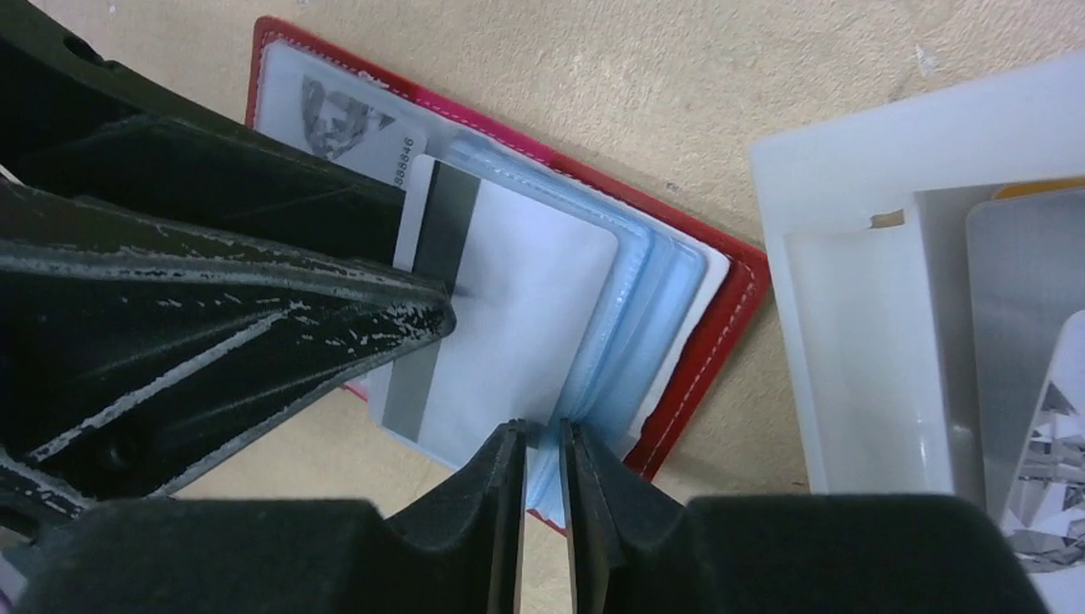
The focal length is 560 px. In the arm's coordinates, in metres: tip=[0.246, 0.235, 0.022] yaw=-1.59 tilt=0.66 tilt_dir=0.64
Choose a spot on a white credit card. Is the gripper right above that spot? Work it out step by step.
White credit card: at (325, 114)
Where the gripper would land: (545, 413)
Error right in the picture ≈ -0.071 m
Error up in the picture ≈ 0.077 m
Picture right, in the arm's axes = (cos(yaw), sin(yaw)) = (cos(-1.59), sin(-1.59)) = (-0.019, -1.000)
Picture up, in the arm's axes = (-sin(yaw), cos(yaw)) = (1.000, -0.019)
Move = error right · picture right + error up · picture up = -0.071 · (-0.019, -1.000) + 0.077 · (1.000, -0.019) = (0.078, 0.070) m
Target = tip + move = (0.246, 0.235) + (0.078, 0.070) = (0.324, 0.305) m
Length of the move = √(0.078² + 0.070²) = 0.105 m
Lined up (within 0.02 m)? 0.105 ≥ 0.02, so no
